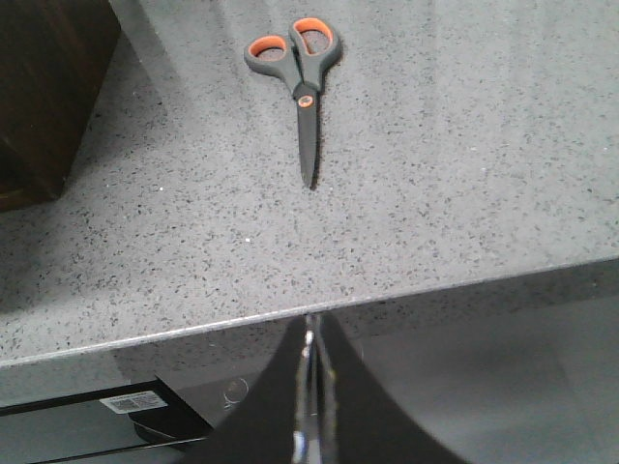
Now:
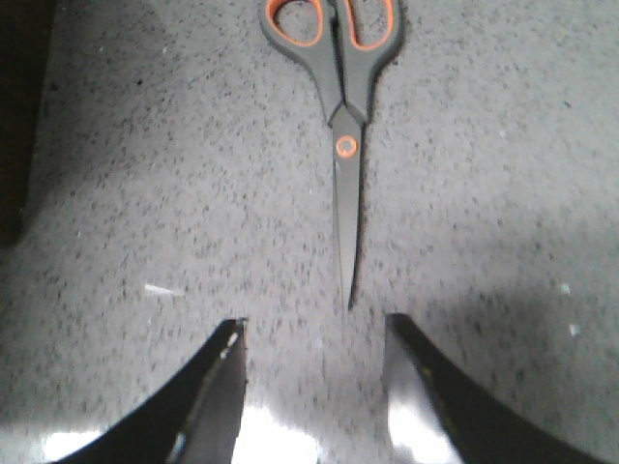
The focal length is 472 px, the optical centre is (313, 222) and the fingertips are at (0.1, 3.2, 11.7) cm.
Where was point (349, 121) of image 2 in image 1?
[307, 89]
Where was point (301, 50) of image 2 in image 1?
[272, 63]
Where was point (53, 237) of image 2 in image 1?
[87, 191]
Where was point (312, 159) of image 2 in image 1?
[283, 118]
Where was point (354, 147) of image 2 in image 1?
[311, 100]
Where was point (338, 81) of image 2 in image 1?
[298, 72]
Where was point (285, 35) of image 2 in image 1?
[262, 59]
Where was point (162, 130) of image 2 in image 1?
[174, 123]
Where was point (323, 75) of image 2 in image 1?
[288, 71]
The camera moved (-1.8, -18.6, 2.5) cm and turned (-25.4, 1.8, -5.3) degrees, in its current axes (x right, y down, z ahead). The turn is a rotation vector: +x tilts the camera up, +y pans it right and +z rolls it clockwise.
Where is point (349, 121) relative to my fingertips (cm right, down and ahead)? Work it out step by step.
Match in image 1: (307, 89)
Lens distortion: small
Without the rotation = (307, 89) rotated by (25.4, -1.8, 5.3) degrees = (316, -191)
Disparity in y = -191 - 121 = -312 px
Pixels from centre = -191 - 222 = -413 px
Depth = (focal length * move down - pixels from centre * move ahead) / disparity = (472 * (-18.6) - (-413) * 2.5) / (-312) = (-8779.2 - (-1032.5)) / (-312) = -7746.7 / (-312) = 24.8 cm
Right of the camera = (x - centre x) * depth / focal length = (349 - 313) * 24.8 / 472 = 1.9 cm
Down from the camera = (y - centre y) * depth / focal length = (121 - 222) * 24.8 / 472 = -5.3 cm
Offset = (right, down, depth) - fingertips = (1.9, -5.3, 24.8) - (0.1, 3.2, 11.7) = (1.8, -8.5, 13.1) cm
Would closing now pinch that exact spot? no
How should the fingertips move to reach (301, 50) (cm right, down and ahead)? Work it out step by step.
Match in image 1: (272, 63)
Lens distortion: small
Without the rotation = (272, 63) rotated by (25.4, -1.8, 5.3) degrees = (273, -241)
Disparity in y = -241 - 50 = -291 px
Pixels from centre = -241 - 222 = -463 px
Depth = (focal length * move down - pixels from centre * move ahead) / disparity = (472 * (-18.6) - (-463) * 2.5) / (-291) = (-8779.2 - (-1157.5)) / (-291) = -7621.7 / (-291) = 26.2 cm
Right of the camera ≈ -0.7 cm
Down from the camera ≈ -9.4 cm
Offset = (right, down, depth) - fingertips = (-0.7, -9.4, 26.2) - (0.1, 3.2, 11.7) = (-0.8, -12.6, 14.5) cm
Would closing now pinch that exact spot? no
